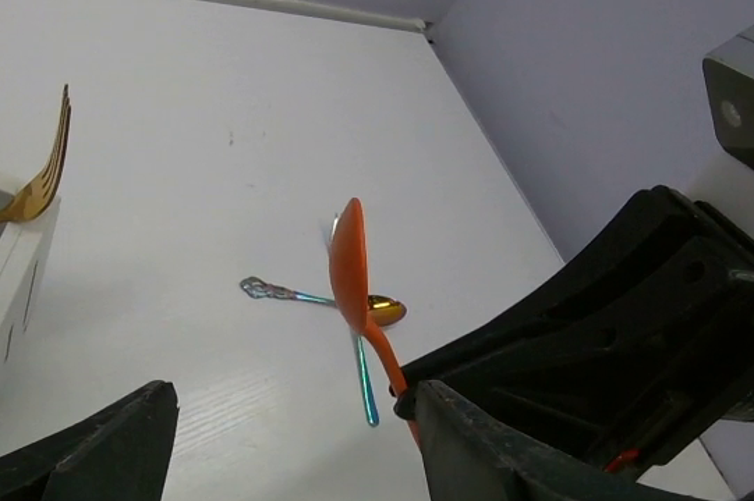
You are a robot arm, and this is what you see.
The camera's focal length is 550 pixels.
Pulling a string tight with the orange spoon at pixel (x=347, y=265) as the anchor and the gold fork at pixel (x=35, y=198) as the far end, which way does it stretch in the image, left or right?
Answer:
Left.
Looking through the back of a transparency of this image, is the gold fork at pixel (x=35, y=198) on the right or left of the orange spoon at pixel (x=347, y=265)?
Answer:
Right.
